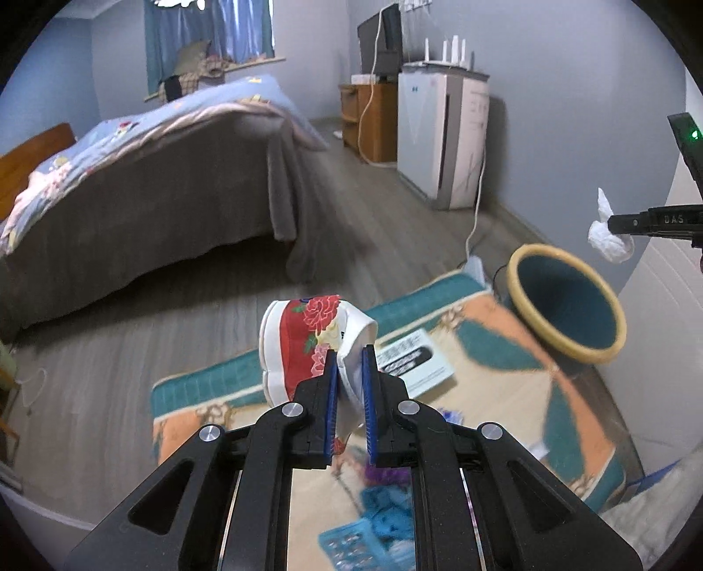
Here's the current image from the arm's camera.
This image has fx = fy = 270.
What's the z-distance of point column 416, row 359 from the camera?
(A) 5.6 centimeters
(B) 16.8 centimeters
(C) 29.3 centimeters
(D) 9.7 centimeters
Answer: C
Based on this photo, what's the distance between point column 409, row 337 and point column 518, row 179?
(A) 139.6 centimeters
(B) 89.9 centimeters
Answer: B
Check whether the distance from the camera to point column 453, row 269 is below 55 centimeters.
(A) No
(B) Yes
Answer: A
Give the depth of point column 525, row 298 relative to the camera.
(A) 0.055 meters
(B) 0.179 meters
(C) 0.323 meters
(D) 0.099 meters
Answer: C
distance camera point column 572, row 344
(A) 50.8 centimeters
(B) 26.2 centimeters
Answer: B
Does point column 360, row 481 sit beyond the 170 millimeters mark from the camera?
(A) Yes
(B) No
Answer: A
